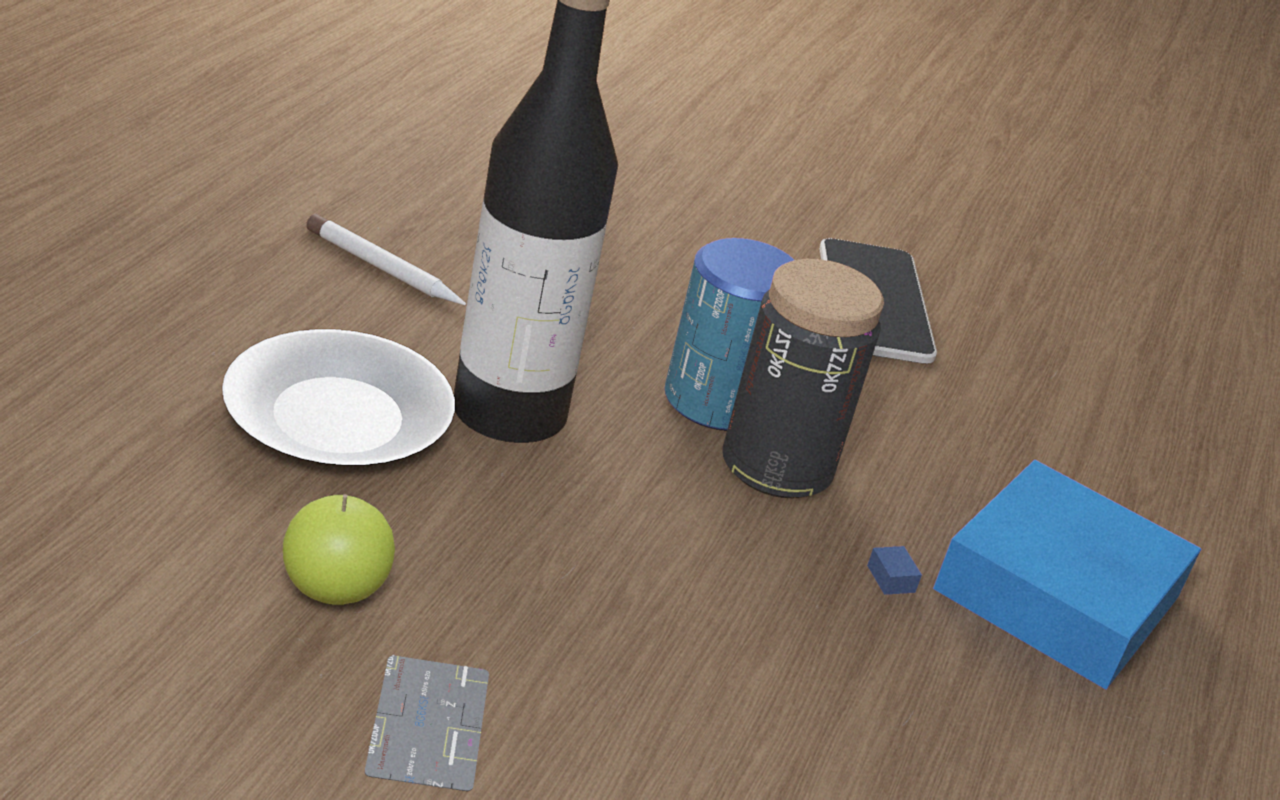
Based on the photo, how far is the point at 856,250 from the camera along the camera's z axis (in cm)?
137.3

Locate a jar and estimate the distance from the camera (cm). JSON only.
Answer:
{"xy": [802, 377], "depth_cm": 103.9}

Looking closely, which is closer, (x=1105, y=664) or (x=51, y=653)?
(x=51, y=653)

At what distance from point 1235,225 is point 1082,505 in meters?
0.599

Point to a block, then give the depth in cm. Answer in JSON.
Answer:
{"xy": [894, 570], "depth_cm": 103.5}

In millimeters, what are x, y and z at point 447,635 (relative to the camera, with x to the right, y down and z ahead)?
(-105, 128, 938)

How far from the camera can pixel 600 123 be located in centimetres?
99.5

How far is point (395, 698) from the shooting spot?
89.1 cm

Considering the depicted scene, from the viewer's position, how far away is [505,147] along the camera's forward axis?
39.26 inches

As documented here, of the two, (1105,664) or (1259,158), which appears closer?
(1105,664)

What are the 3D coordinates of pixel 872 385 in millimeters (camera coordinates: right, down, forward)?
(166, -10, 1228)

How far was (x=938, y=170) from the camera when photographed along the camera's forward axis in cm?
154.5

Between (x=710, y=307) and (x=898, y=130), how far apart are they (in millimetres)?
572

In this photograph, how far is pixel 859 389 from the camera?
106.5 cm

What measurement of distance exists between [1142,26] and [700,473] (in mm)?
1120

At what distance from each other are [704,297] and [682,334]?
0.040 m

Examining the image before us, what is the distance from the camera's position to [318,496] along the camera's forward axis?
101.3 centimetres

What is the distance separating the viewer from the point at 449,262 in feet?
4.126

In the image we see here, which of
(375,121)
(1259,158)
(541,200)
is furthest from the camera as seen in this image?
(1259,158)
